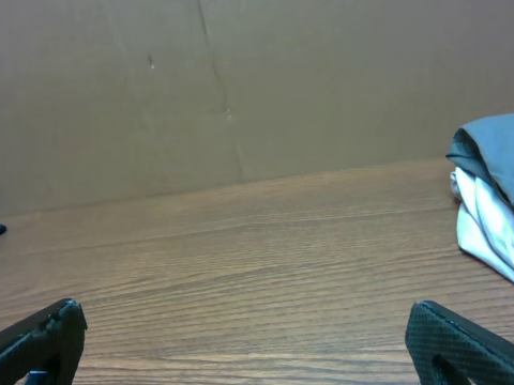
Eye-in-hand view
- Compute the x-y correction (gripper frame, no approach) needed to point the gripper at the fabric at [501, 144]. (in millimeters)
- 261 millimeters to the right and 32 millimeters down
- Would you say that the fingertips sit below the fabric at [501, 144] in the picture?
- yes
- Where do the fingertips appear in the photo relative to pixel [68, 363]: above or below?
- above
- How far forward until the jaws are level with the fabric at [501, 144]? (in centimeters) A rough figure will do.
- ~27 centimeters
